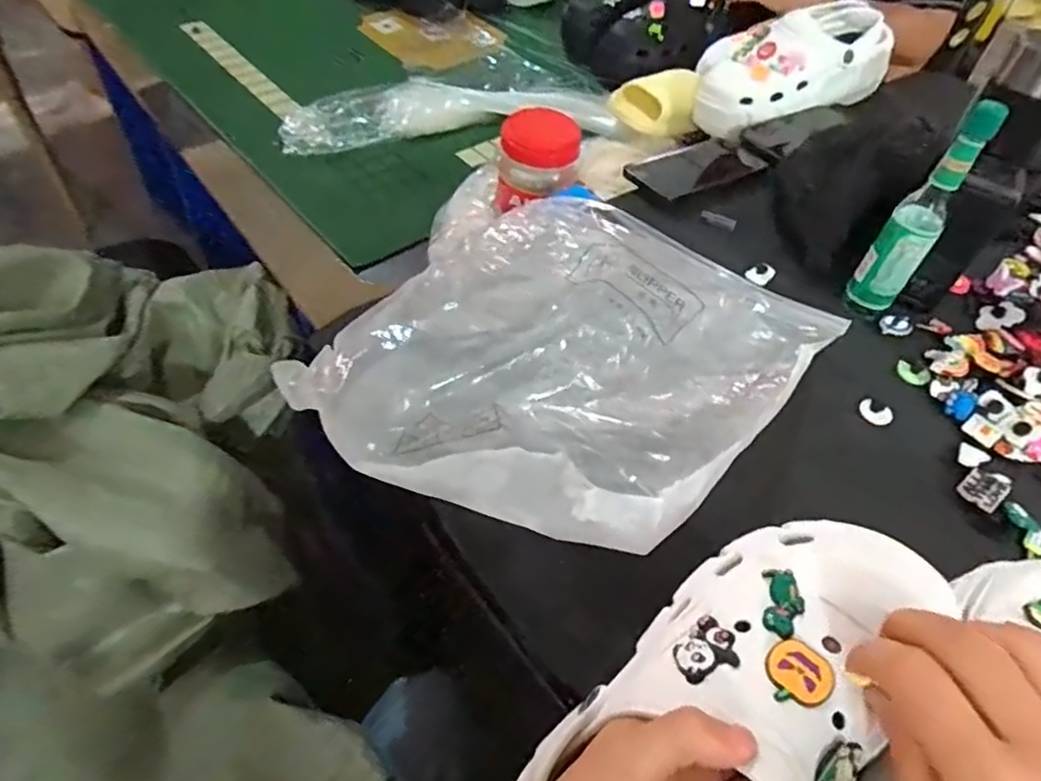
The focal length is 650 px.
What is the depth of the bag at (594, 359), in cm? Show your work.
Edge pixels: (273, 374), (847, 323)
True size ~ 44.0 cm
Size in the image = sqrt((847 - 273)**2 + (374 - 323)**2) = 576 px
Distance from the camera = focal length * true size / size in the image = 650 * 44.0 / 576 = 49.7 cm
